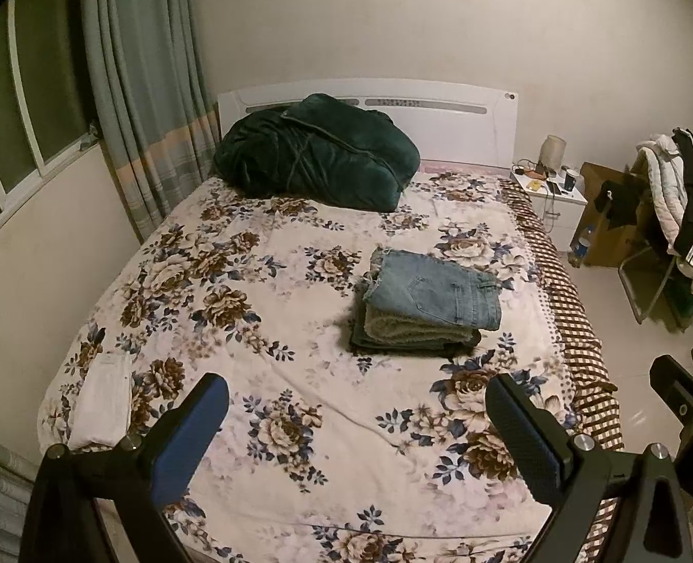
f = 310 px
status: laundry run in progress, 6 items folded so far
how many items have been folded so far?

6 items have been folded so far.

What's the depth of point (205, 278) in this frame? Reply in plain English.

It's 0.929m away.

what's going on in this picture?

a two-jawed gripper is facing a bed with a flowery sheet, a stack of clothes and a bunched-up dark green blanket, with a nightstand and a chair off to the right.

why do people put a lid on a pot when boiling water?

it traps the heat so the water boils faster.

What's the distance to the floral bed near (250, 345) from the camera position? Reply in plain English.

About 0.747m.

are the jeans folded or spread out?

the jeans are folded.

